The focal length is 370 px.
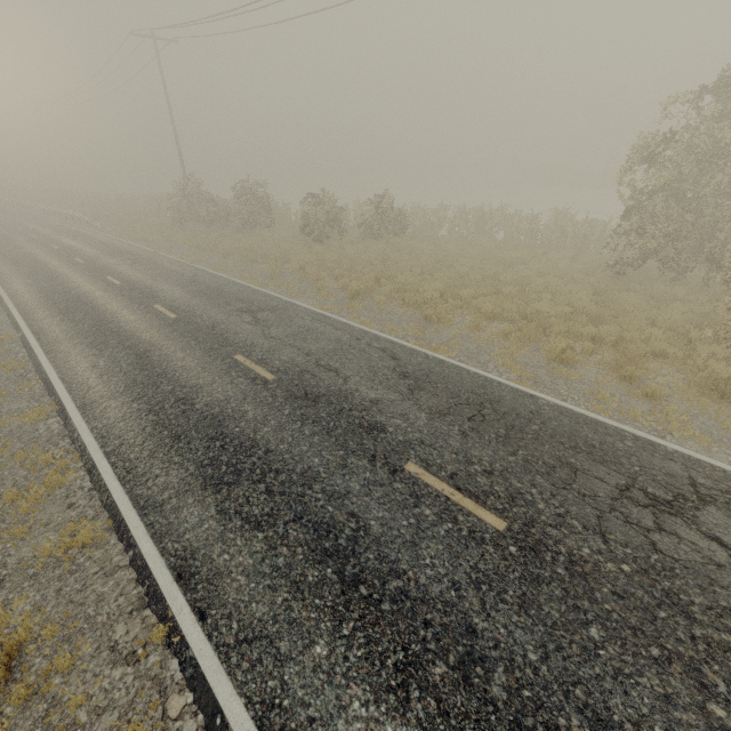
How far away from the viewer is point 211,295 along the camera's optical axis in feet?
46.6

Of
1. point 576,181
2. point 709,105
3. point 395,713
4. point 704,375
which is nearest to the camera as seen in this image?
point 395,713

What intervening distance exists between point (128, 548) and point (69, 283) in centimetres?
1590

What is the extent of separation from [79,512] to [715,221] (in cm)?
1847

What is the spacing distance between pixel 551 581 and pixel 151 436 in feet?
23.5

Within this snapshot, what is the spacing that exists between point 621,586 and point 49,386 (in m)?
12.2

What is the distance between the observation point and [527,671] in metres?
3.75

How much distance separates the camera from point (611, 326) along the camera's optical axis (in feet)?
34.1

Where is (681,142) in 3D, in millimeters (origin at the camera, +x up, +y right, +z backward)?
(7221, 10213, -11820)

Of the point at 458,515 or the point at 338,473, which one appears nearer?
the point at 458,515

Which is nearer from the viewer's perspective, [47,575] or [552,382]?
[47,575]

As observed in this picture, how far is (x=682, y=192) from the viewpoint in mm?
12203

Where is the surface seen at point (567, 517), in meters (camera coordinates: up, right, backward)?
(-2.18, 2.88, -5.23)

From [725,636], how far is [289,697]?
467 centimetres

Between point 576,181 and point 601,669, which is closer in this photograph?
point 601,669

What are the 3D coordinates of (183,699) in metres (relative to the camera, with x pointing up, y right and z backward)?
(-3.53, -1.92, -3.86)

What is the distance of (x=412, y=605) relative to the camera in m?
4.34

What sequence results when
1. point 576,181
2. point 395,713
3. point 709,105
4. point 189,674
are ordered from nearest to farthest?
point 395,713 → point 189,674 → point 709,105 → point 576,181

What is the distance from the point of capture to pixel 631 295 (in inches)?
479

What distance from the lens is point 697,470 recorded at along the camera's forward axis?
19.7 ft

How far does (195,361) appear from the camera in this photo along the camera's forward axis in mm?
9641
